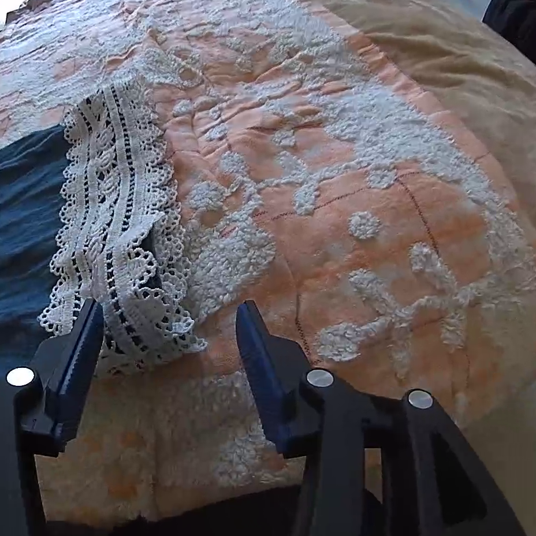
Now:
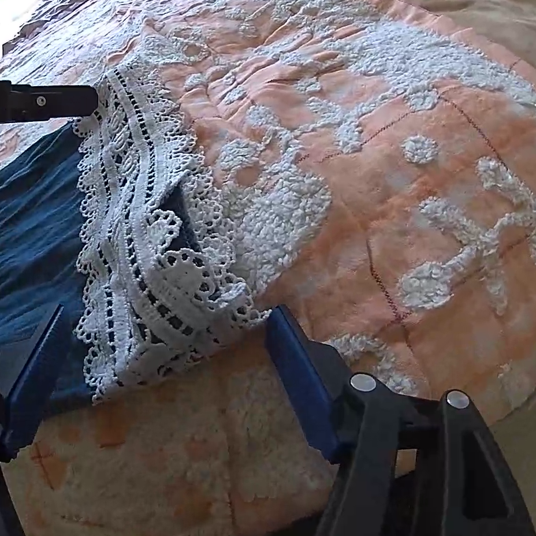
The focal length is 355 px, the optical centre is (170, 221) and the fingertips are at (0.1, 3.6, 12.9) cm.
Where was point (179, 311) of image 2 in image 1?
[142, 333]
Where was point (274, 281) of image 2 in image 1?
[213, 313]
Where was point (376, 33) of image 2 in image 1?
[361, 96]
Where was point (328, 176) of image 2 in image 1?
[278, 234]
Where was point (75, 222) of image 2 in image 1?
[54, 226]
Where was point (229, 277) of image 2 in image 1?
[178, 309]
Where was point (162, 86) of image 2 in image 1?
[152, 109]
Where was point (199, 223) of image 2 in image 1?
[163, 259]
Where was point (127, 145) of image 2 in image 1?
[111, 166]
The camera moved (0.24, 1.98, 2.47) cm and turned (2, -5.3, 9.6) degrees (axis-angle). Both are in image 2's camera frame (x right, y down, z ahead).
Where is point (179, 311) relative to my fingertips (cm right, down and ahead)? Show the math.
In image 1: (142, 333)
Lens distortion: too large to triangulate
Depth ~ 10.7 cm
Right of the camera = (x - centre x) * depth / focal length = (179 - 170) * 10.7 / 355 = 0.3 cm
Down from the camera = (y - centre y) * depth / focal length = (311 - 221) * 10.7 / 355 = 2.7 cm
Offset = (right, down, depth) - fingertips = (0.3, 2.7, 10.7) - (0.1, 3.6, 12.9) = (0.2, -0.9, -2.2) cm
Between the fingers? maybe
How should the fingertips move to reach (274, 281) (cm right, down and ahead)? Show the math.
In image 1: (213, 313)
Lens distortion: small
With the camera's turn undone = (213, 313) rotated by (-2, 5.3, -9.6) degrees = (264, 317)
Disparity in y = 317 - 281 = 36 px
Pixels from centre = 317 - 221 = 96 px
Depth = (focal length * move down - pixels from centre * move ahead) / disparity = (355 * 1.98 - 96 * 2.47) / 36 = (702.9 - 237.12) / 36 = 465.78 / 36 = 12.9 cm
Right of the camera ~ 3.9 cm
Down from the camera ~ 2.3 cm
Offset = (right, down, depth) - fingertips = (3.9, 2.3, 12.9) - (0.1, 3.6, 12.9) = (3.8, -1.3, 0.0) cm
Between the fingers? maybe
